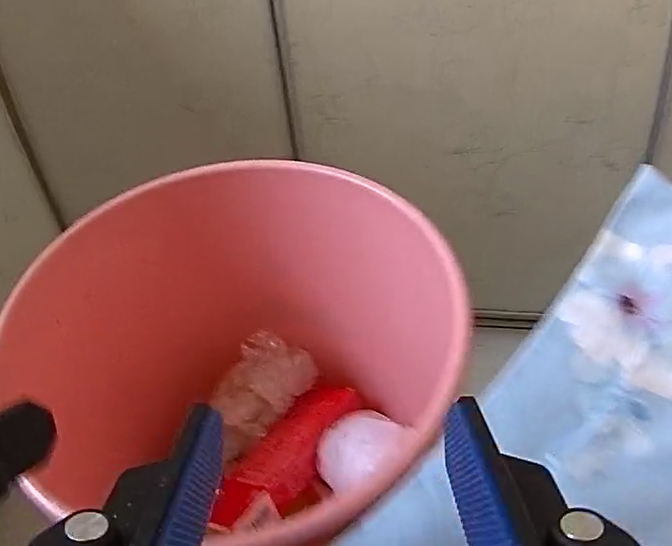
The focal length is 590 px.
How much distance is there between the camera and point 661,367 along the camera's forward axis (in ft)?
0.705

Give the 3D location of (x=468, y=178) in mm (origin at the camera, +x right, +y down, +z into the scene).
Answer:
(146, -104, 632)

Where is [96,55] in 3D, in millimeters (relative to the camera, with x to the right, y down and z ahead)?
(-271, -245, 592)

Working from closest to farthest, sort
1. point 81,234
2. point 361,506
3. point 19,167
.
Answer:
point 361,506, point 81,234, point 19,167

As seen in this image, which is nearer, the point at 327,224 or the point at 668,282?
the point at 668,282

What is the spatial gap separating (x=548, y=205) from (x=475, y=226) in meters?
0.091

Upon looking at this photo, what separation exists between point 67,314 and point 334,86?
387 mm

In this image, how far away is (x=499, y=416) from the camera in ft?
0.670

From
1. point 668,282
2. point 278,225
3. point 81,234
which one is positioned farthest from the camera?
point 278,225

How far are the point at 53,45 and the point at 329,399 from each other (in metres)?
0.518

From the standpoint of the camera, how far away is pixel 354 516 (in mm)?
184

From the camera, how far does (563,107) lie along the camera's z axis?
54.9 cm

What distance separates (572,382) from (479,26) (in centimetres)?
40.5

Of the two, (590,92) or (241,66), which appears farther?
(241,66)

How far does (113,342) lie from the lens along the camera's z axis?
330mm

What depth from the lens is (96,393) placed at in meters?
0.317

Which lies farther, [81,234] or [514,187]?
[514,187]

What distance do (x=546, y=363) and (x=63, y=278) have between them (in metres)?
0.243

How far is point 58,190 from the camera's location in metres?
0.752

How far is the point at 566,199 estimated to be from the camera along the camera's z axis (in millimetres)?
626

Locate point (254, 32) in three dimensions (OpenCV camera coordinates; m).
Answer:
(-0.082, -0.241, 0.552)

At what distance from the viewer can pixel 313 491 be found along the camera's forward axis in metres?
0.344

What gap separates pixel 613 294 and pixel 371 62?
1.295 feet
